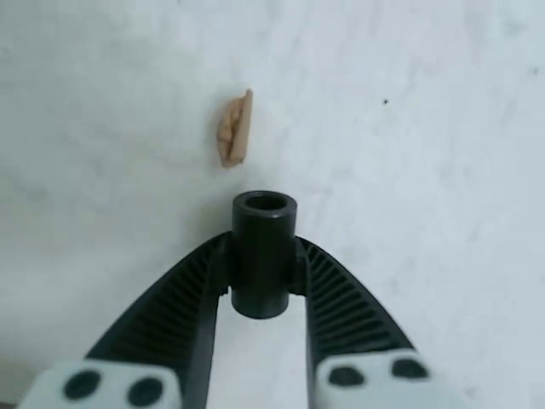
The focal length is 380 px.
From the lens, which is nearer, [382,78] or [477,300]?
[382,78]

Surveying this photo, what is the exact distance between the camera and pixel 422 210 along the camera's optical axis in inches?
5.35

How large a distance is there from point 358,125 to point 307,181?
0.02 meters

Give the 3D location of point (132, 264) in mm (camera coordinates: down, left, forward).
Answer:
(19, 48, 123)

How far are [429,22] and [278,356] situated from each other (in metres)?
0.12

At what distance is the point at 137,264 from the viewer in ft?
0.41

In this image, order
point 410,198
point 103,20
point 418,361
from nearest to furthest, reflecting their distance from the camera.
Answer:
point 418,361, point 103,20, point 410,198

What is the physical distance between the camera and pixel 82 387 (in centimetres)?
7.3

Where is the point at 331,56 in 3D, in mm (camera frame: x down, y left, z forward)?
(-46, -16, 118)

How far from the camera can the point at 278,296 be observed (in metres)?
0.12

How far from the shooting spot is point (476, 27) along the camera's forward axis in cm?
12.4

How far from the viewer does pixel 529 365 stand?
0.16m

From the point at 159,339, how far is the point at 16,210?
0.07 metres

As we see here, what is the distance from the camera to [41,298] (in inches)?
4.76

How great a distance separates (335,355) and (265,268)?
1.51 inches

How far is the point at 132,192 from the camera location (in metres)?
0.12

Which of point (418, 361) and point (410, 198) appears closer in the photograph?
point (418, 361)

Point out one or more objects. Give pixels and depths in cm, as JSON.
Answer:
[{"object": "black sleeve", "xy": [262, 256], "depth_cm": 11.3}]
